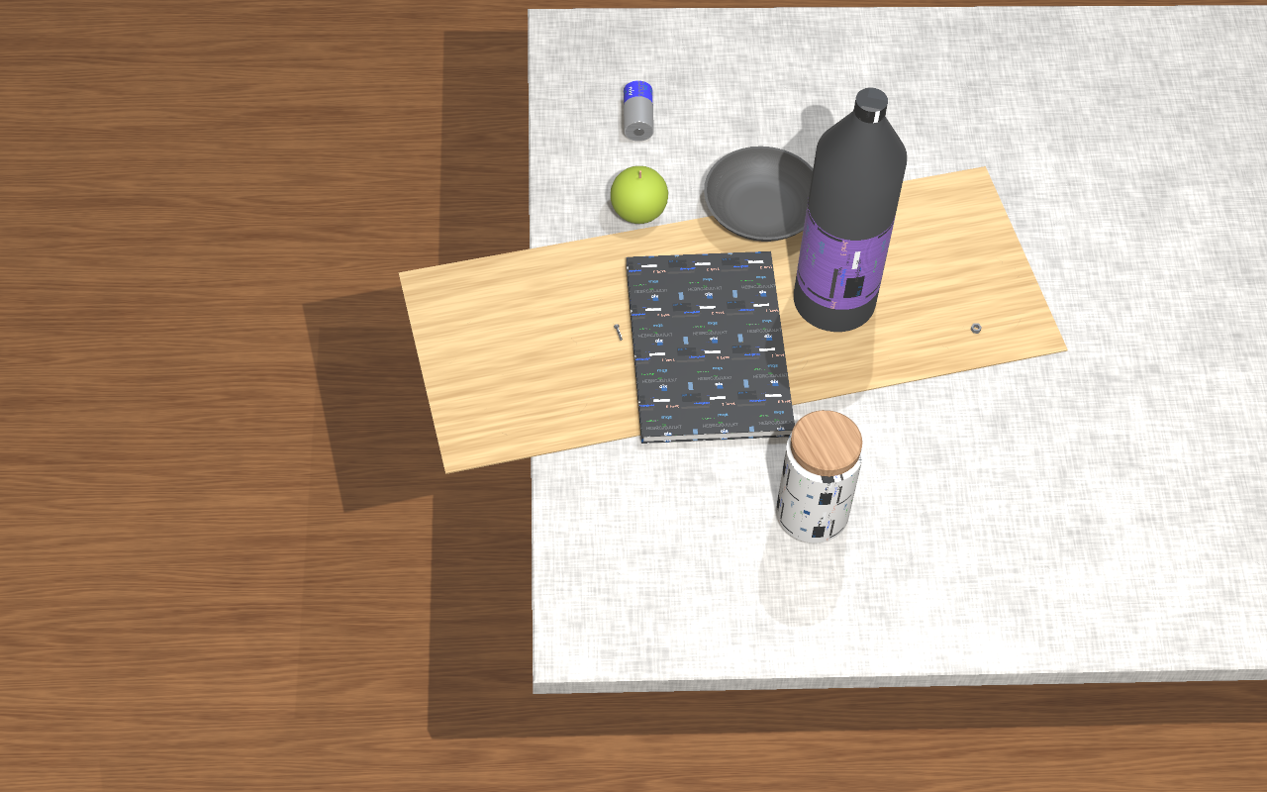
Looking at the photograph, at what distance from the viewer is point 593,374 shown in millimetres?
2073

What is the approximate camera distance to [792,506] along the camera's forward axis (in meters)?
1.929

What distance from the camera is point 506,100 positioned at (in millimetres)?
3355

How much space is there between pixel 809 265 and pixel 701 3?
5.059ft

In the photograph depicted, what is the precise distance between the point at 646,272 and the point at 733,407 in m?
0.190

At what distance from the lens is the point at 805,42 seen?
92.20 inches

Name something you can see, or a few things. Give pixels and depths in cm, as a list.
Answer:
- jar [820, 476]: 187.2 cm
- battery [638, 111]: 223.2 cm

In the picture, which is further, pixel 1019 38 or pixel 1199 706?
pixel 1199 706

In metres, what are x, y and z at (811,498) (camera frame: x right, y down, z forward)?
(0.167, 0.096, 1.899)

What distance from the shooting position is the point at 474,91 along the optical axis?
11.035 ft

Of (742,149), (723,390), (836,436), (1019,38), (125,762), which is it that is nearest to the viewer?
(836,436)

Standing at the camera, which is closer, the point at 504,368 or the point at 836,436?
the point at 836,436

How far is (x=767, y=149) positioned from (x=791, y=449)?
1.502 feet

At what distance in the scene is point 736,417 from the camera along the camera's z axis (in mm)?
2034

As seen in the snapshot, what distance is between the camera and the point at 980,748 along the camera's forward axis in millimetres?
2734

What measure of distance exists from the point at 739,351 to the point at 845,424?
224 mm

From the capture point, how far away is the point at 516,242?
125.63 inches

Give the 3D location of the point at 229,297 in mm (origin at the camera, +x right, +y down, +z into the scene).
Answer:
(-624, -152, 3116)
